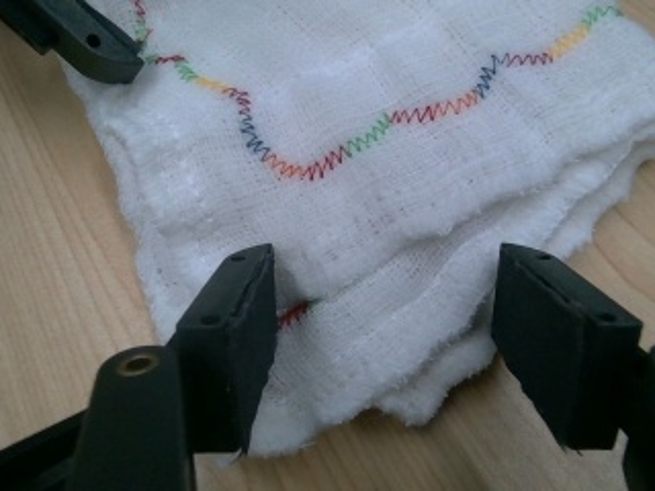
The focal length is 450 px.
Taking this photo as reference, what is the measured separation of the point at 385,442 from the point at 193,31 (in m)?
0.121

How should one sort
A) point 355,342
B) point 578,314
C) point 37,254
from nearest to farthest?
point 578,314 → point 355,342 → point 37,254

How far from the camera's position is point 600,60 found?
0.113 meters

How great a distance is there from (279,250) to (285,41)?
0.062 metres

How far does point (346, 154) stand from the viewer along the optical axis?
0.353ft

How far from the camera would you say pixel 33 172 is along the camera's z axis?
0.133m

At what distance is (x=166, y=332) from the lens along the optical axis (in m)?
0.094

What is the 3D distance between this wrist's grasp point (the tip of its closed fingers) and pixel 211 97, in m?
0.063

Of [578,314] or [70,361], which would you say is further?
[70,361]

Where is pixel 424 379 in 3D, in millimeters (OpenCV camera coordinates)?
(22, 30, 98)

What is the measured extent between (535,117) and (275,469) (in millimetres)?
104

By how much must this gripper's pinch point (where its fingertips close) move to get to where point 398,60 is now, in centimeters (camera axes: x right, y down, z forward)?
(0.5, -5.5, 0.3)

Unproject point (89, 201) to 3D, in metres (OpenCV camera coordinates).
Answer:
(-0.067, -0.012, 0.128)

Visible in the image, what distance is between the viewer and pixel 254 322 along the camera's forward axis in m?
0.073

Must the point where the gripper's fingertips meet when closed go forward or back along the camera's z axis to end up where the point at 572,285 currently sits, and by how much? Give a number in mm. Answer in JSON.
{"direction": "back", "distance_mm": 42}

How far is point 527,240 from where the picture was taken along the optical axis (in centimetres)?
9.9

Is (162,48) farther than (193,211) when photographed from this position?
Yes

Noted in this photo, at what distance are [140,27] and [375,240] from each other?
0.096 meters

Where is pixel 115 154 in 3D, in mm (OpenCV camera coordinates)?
(-55, -24, 119)

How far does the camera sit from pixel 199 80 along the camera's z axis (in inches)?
4.70

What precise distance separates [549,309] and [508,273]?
0.014 metres

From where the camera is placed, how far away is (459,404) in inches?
4.06

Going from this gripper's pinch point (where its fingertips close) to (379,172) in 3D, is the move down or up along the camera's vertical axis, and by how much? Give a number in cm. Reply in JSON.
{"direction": "up", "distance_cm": 2.4}

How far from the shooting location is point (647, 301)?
0.364 ft

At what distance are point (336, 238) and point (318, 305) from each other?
0.052 ft

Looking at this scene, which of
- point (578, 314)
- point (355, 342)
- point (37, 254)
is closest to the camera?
point (578, 314)

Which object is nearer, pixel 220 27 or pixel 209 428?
pixel 209 428
